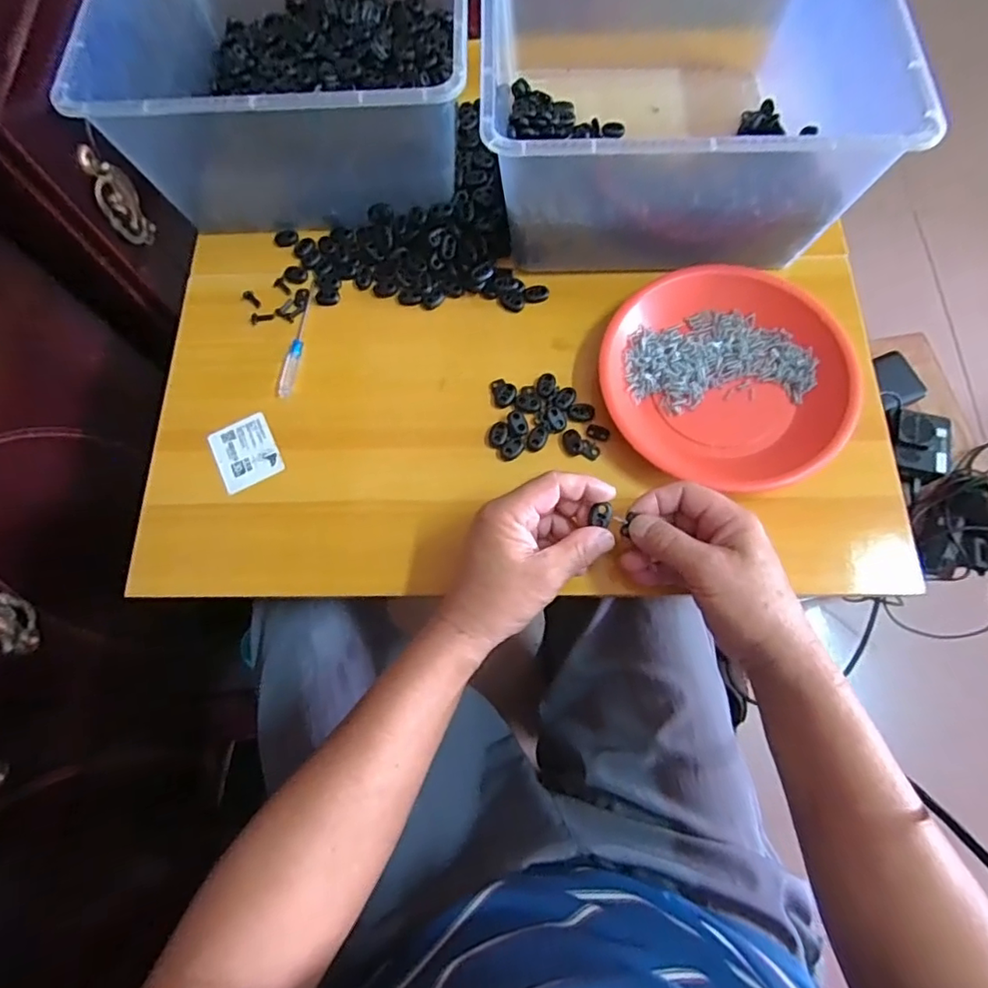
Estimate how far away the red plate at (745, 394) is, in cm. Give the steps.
Endpoints: (599, 379), (861, 379)
Real size ≈ 20.9 cm
Size in pixels = 861 − 599 = 262 px
Focal length ≈ 570 px
Distance = focal length × real size / size in pixels = 570 × 20.9 / 262 = 45.5 cm
